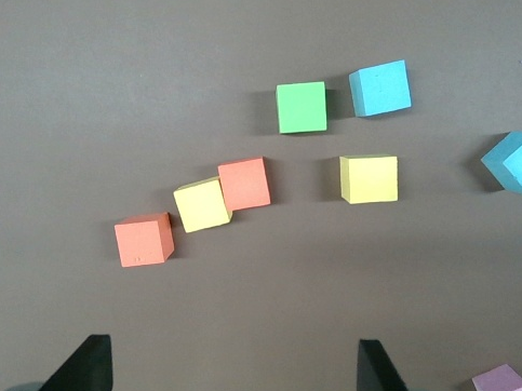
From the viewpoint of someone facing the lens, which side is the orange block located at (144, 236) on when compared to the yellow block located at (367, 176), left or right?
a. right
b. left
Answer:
a
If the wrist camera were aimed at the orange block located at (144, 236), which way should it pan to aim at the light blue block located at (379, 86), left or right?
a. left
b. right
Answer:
b
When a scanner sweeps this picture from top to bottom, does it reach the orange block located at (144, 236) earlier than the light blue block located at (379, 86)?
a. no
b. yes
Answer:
a
